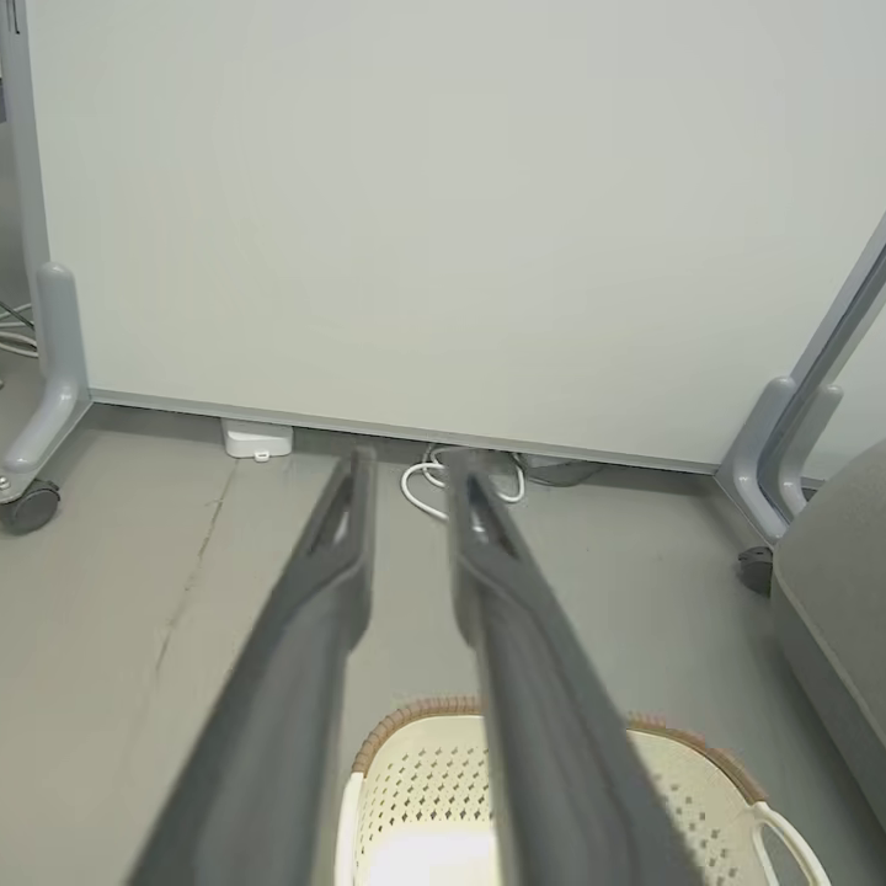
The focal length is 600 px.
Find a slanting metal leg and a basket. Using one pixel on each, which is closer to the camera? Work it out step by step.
Slanting metal leg: pixel (65, 401), depth ~ 74.2 cm
Basket: pixel (415, 832), depth ~ 47.1 cm
Compare the depths: 47.1 < 74.2
Closer: basket
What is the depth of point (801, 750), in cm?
62.8
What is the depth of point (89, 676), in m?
0.546
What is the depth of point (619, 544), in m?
0.845
